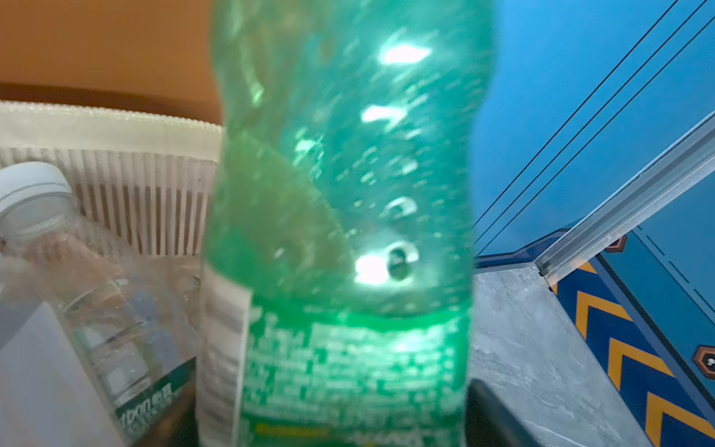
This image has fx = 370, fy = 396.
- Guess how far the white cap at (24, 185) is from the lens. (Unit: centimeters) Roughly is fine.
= 16
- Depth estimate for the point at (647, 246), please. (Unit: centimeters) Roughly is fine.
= 62
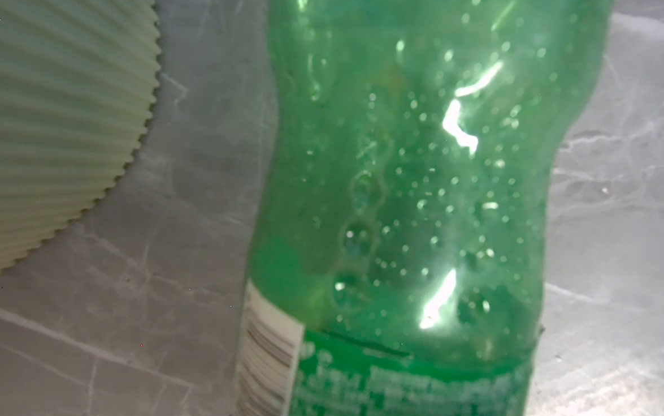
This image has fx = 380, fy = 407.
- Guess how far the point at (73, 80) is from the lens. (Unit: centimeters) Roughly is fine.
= 9
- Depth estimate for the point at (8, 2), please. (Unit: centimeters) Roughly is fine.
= 8
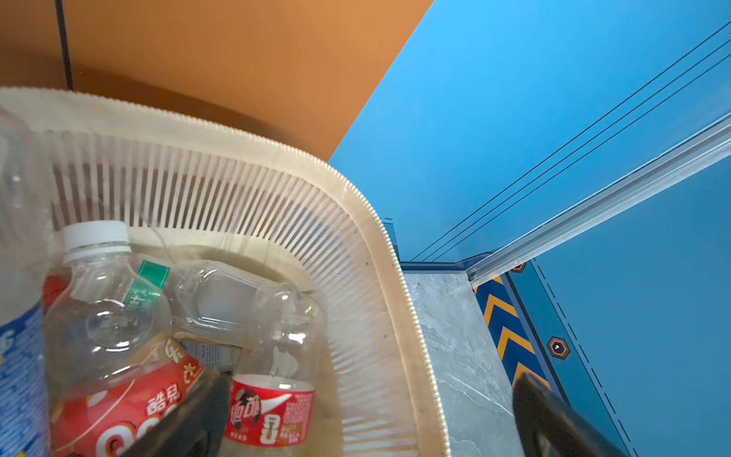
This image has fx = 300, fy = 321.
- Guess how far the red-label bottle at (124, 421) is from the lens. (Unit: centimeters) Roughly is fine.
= 16
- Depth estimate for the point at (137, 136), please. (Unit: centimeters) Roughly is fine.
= 17
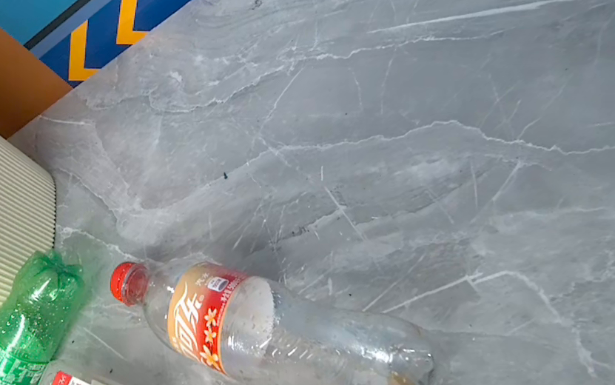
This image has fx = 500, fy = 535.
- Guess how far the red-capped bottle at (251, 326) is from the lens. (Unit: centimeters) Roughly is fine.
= 31
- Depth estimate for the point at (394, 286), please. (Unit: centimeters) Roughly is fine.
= 35
